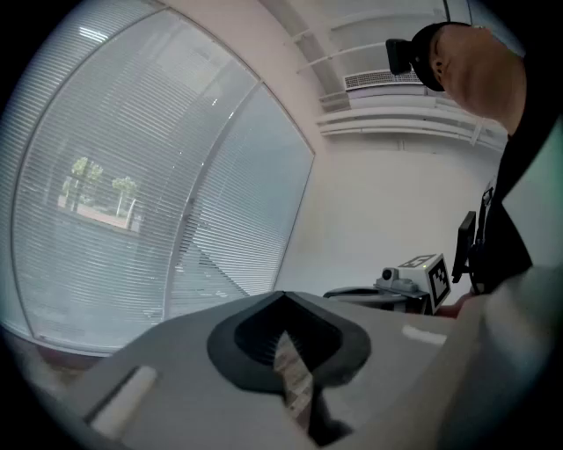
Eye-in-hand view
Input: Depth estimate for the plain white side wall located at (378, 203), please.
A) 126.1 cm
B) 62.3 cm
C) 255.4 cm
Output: A) 126.1 cm
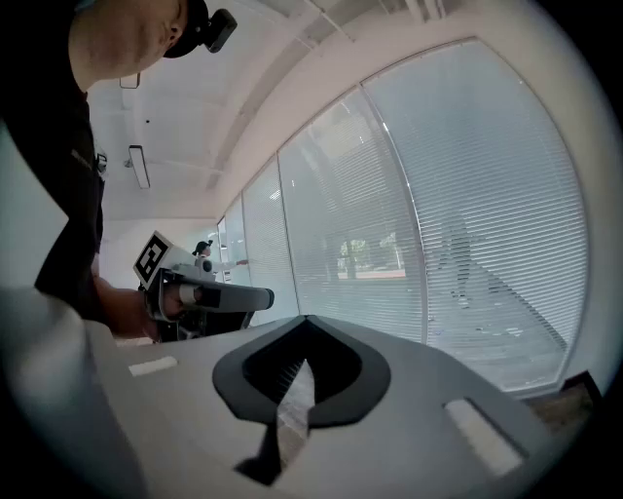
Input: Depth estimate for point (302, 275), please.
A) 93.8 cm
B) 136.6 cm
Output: B) 136.6 cm
